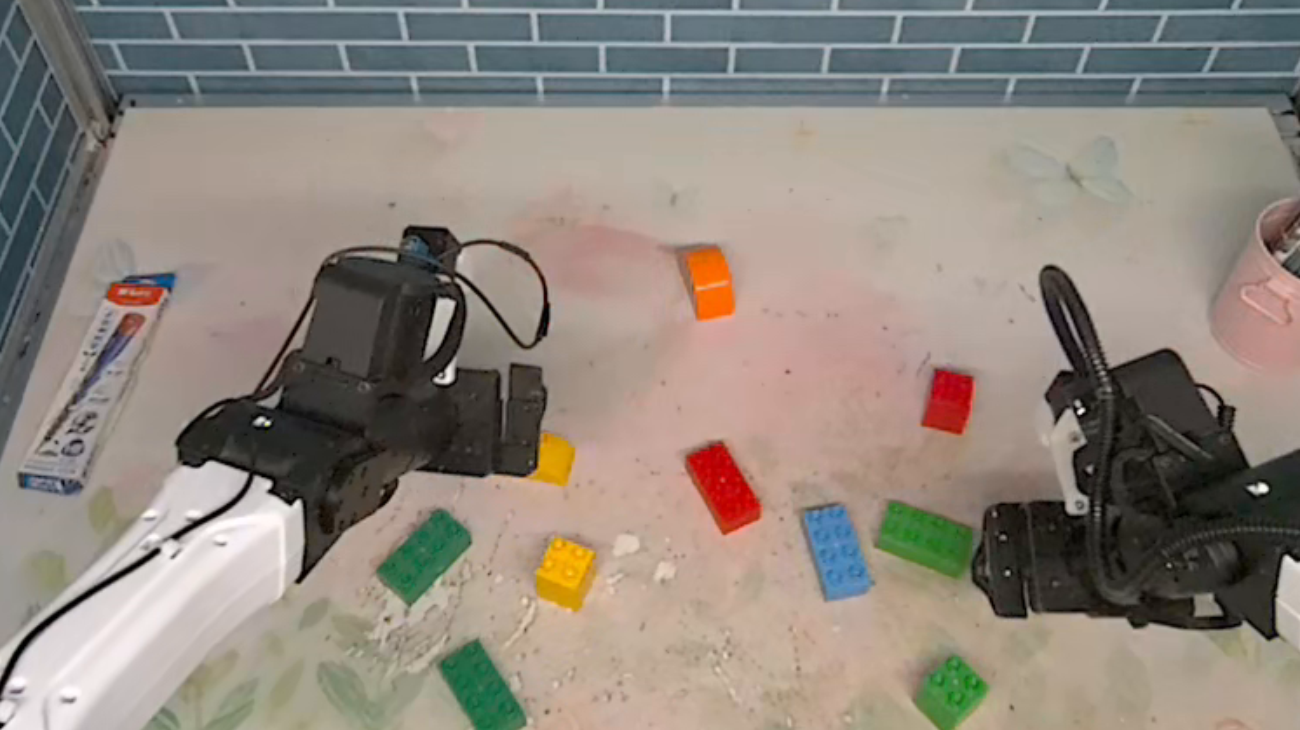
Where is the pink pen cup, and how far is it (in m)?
(1266, 312), 1.001 m
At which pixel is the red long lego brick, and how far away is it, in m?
(731, 499), 0.962 m
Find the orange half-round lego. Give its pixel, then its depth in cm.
(704, 267), 110.2 cm
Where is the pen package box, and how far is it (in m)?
(115, 337), 1.046 m
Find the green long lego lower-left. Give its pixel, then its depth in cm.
(473, 675), 87.2 cm
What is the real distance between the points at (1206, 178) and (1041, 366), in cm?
30.2
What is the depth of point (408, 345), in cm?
67.9
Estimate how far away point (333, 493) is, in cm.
60.6
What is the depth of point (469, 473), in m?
0.772
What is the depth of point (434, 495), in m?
0.973
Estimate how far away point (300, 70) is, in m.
1.251
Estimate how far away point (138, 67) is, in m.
1.247
